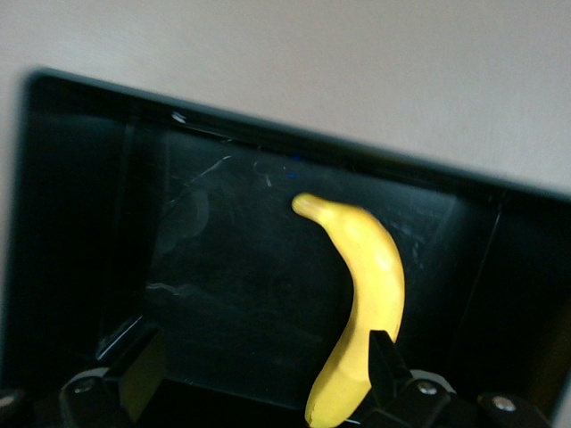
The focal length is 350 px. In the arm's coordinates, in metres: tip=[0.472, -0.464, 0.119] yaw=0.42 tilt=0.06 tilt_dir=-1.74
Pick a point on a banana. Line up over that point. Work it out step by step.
Banana: pixel (366, 303)
Going straight down, the gripper lands at: (280, 273)
Offset right in the image ≈ 0.063 m
Offset up in the image ≈ -0.012 m
Image right, in the arm's axes = (cos(yaw), sin(yaw)) = (cos(0.42), sin(0.42)) = (0.913, 0.408)
Image up, in the arm's axes = (-sin(yaw), cos(yaw)) = (-0.408, 0.913)
Move = offset right * image right + offset up * image up = 0.063 * (0.913, 0.408) + (-0.012) * (-0.408, 0.913) = (0.062, 0.015) m
Goal = tip + move = (0.472, -0.464) + (0.062, 0.015) = (0.534, -0.449) m
Distance to move = sqrt(0.062^2 + 0.015^2) = 0.064 m
Lined up before moving (within 0.02 m)? 0.064 >= 0.02, so no
